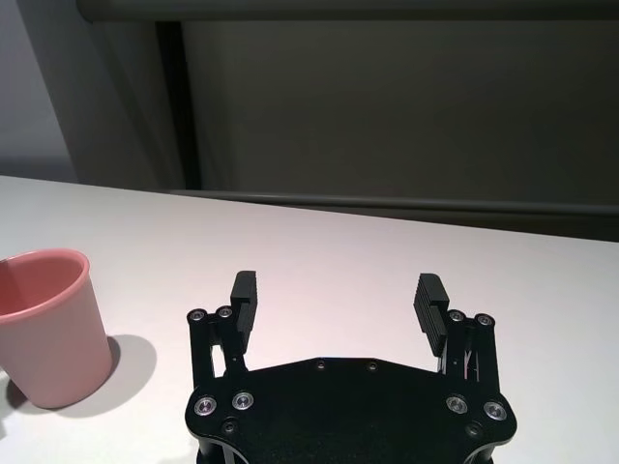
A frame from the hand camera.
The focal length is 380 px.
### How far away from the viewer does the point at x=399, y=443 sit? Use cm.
9.5 cm.

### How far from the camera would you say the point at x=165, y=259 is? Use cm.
38.1 cm.

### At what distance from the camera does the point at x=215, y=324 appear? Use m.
0.143 m.

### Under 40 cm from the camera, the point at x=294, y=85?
Nope.

